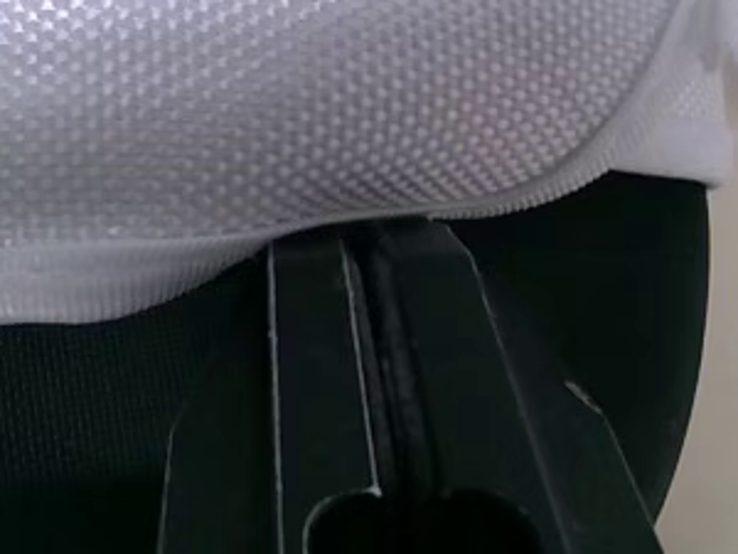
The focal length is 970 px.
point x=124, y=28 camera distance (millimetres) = 79
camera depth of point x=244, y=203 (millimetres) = 85
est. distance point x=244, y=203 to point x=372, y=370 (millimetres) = 22
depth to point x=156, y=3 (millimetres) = 79
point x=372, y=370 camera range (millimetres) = 71
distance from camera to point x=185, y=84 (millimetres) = 80
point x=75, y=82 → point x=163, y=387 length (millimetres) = 31
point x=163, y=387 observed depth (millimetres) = 94
